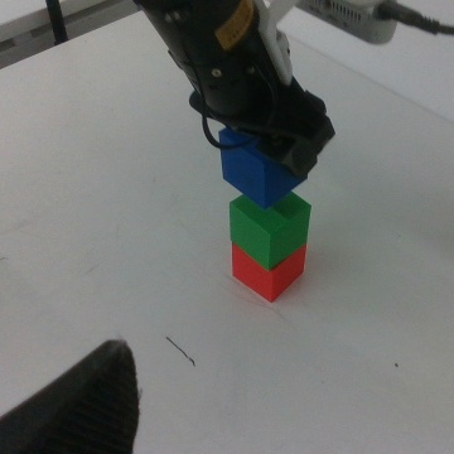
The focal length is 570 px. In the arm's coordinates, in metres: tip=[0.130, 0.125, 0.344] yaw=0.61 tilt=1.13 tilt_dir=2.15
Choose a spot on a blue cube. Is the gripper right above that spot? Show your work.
Blue cube: at (254, 174)
Going straight down, the gripper lands: below the image
Error right in the image ~ -0.017 m
Error up in the image ~ 0.268 m
Image right, in the arm's axes = (cos(yaw), sin(yaw)) = (cos(0.61), sin(0.61)) = (0.820, 0.573)
Image up, in the arm's axes = (-sin(yaw), cos(yaw)) = (-0.573, 0.820)
Move = error right * image right + error up * image up = -0.017 * (0.820, 0.573) + 0.268 * (-0.573, 0.820) = (-0.168, 0.210) m
Target = tip + move = (0.130, 0.125) + (-0.168, 0.210) = (-0.038, 0.335) m
Length of the move = sqrt((-0.168)**2 + 0.210**2) = 0.269 m
Lined up (within 0.02 m)? 0.269 >= 0.02, so no
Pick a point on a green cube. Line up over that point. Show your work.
Green cube: at (269, 231)
Going straight down, the gripper lands: below the image
Error right in the image ~ -0.002 m
Error up in the image ~ 0.265 m
Image right, in the arm's axes = (cos(yaw), sin(yaw)) = (cos(0.61), sin(0.61)) = (0.820, 0.573)
Image up, in the arm's axes = (-sin(yaw), cos(yaw)) = (-0.573, 0.820)
Move = error right * image right + error up * image up = -0.002 * (0.820, 0.573) + 0.265 * (-0.573, 0.820) = (-0.153, 0.216) m
Target = tip + move = (0.130, 0.125) + (-0.153, 0.216) = (-0.023, 0.341) m
Length of the move = sqrt((-0.153)**2 + 0.216**2) = 0.265 m
Already lined up (within 0.02 m)? 0.265 >= 0.02, so no
